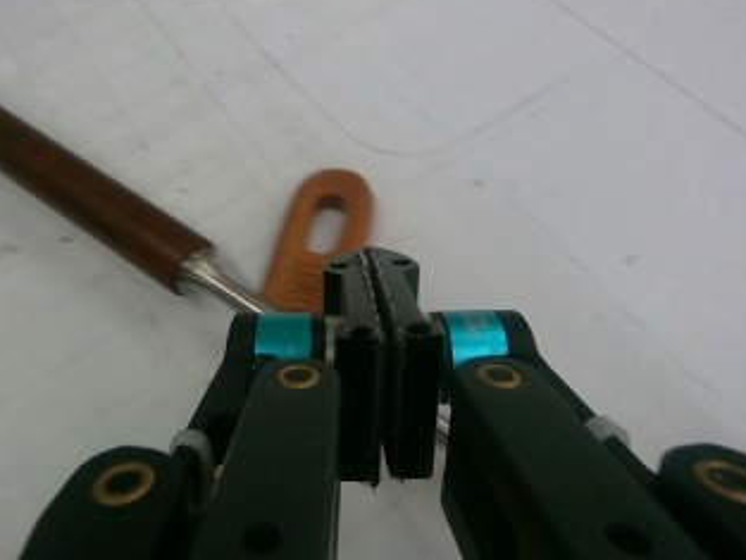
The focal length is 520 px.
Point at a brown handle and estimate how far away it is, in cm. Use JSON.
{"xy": [127, 222], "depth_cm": 14.4}
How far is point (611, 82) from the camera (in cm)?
17.2
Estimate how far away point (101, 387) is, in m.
0.14
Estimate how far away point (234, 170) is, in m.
0.17
